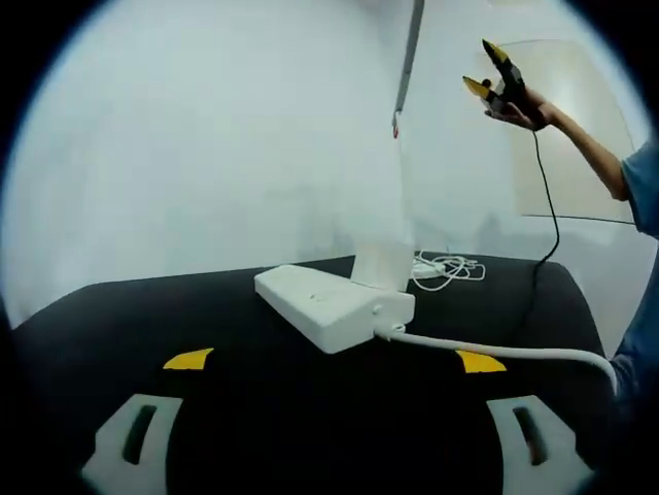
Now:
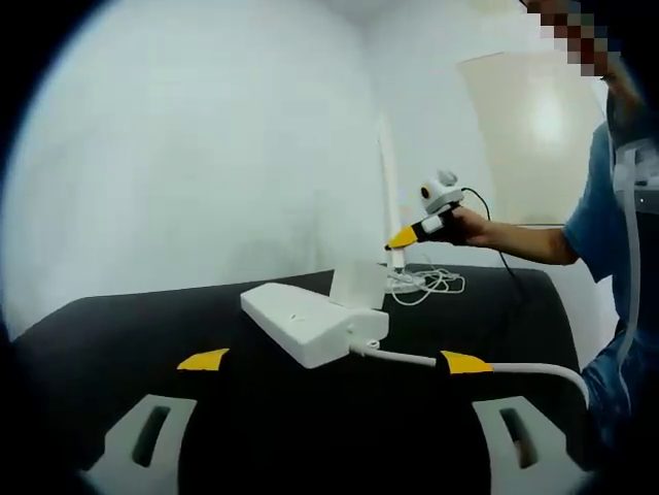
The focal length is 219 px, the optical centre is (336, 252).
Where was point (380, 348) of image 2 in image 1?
[406, 332]
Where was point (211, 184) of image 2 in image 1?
[224, 167]
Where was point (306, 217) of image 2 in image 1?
[321, 201]
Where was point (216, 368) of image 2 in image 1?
on the gripper
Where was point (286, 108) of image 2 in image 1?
[300, 93]
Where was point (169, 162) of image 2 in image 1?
[180, 146]
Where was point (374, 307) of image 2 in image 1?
[399, 289]
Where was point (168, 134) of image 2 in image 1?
[179, 119]
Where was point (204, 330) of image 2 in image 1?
[214, 314]
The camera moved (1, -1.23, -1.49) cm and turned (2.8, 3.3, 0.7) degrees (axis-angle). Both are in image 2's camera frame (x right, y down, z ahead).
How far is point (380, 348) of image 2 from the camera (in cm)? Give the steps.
In image 1: (406, 332)
Lens distortion: too large to triangulate
Depth: about 19.7 cm
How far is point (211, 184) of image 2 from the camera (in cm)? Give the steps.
In image 1: (224, 167)
Lens distortion: too large to triangulate
Depth: about 51.2 cm
